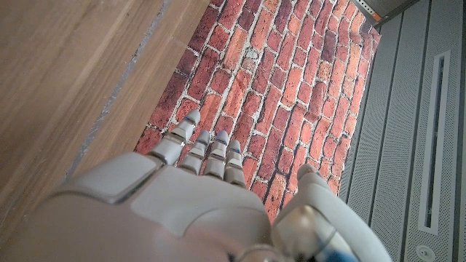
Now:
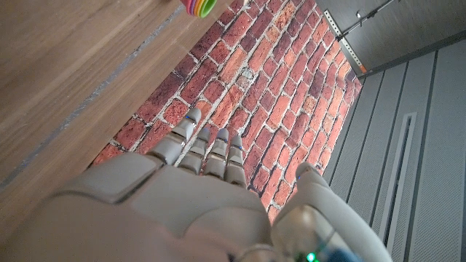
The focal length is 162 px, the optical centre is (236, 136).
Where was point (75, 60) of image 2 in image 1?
[74, 80]
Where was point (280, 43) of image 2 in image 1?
[281, 10]
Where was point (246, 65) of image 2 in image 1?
[249, 44]
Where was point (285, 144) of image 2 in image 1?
[304, 120]
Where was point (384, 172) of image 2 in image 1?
[418, 126]
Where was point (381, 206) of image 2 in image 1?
[420, 163]
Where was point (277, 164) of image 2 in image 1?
[299, 142]
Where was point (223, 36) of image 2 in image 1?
[219, 20]
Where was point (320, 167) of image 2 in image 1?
[347, 136]
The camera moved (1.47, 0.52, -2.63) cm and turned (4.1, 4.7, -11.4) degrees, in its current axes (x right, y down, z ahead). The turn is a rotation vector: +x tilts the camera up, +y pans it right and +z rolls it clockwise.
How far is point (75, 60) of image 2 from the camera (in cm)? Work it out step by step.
In image 1: (74, 80)
Lens distortion: small, but non-square pixels can throw off triangulation
Estimated depth: about 19.5 cm
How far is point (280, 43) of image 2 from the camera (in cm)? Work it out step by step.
In image 1: (281, 10)
Lens distortion: small, but non-square pixels can throw off triangulation
Estimated depth: about 82.1 cm
